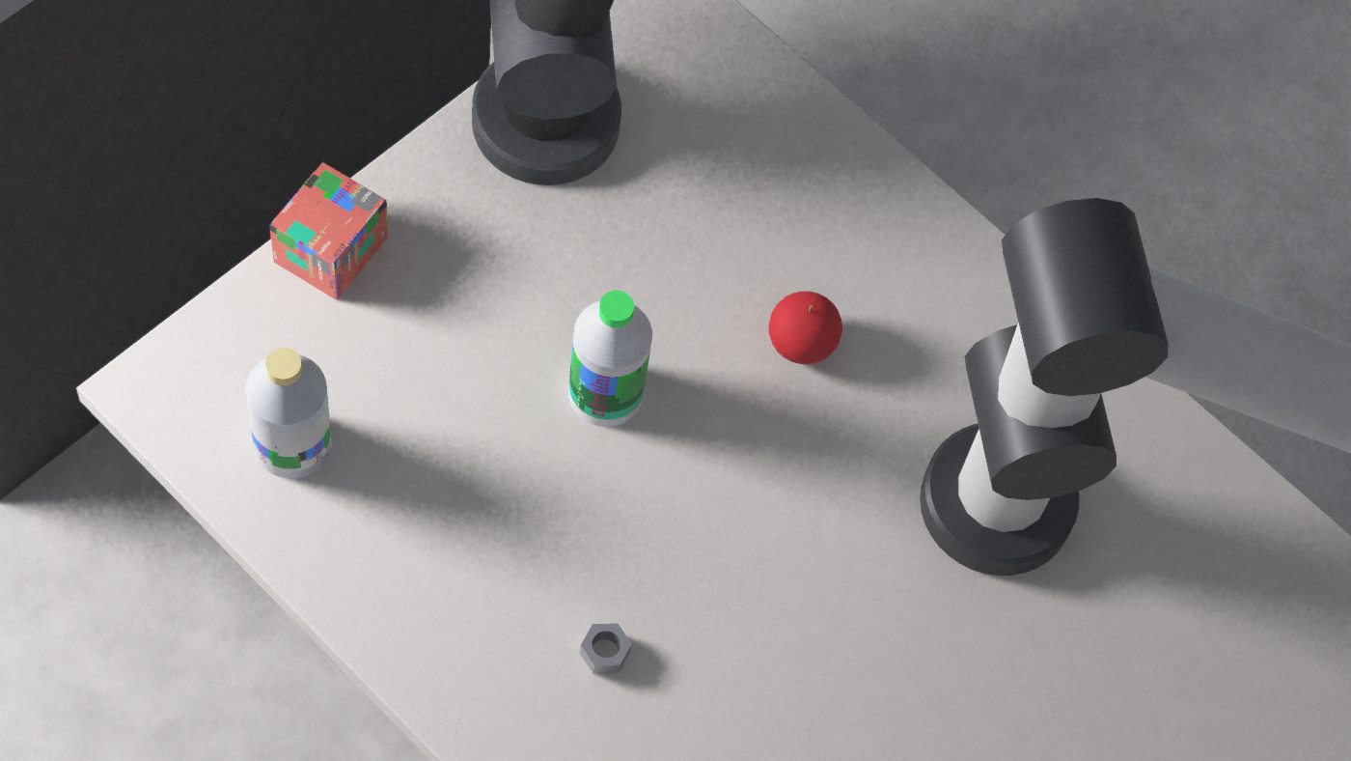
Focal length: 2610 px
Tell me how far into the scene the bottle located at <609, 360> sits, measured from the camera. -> 2.27 m
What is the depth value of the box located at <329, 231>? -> 2.37 m
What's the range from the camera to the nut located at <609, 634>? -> 2.28 m
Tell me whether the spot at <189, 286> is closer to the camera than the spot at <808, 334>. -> No
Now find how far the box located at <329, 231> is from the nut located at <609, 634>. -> 0.45 m
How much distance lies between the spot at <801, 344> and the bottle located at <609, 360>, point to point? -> 0.20 m
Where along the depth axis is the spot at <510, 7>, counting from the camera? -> 2.35 m
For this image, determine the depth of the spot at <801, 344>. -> 2.38 m
